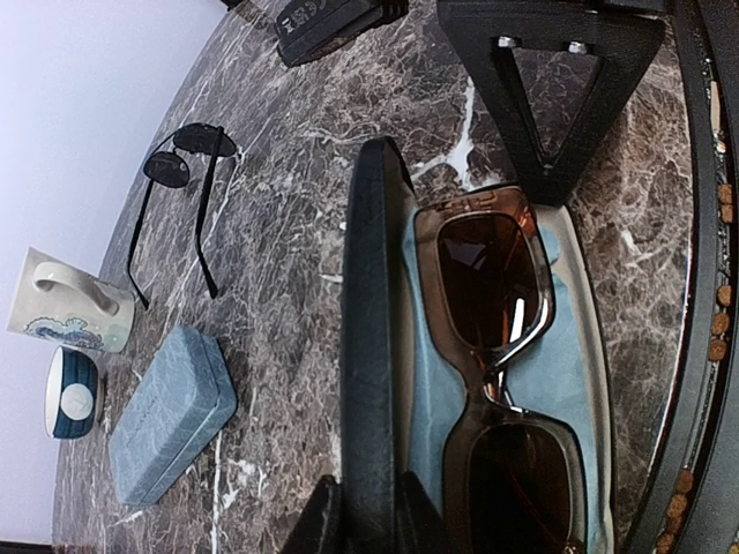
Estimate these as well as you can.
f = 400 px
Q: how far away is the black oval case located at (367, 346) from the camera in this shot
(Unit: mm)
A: 83
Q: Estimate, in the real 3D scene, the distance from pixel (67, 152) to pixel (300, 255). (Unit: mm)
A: 550
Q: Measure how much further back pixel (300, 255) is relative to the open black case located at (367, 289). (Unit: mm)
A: 153
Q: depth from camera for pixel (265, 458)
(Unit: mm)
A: 207
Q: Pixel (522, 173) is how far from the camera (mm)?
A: 132
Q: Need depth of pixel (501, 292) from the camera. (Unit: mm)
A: 123
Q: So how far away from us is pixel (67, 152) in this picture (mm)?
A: 504
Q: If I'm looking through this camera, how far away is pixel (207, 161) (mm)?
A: 386
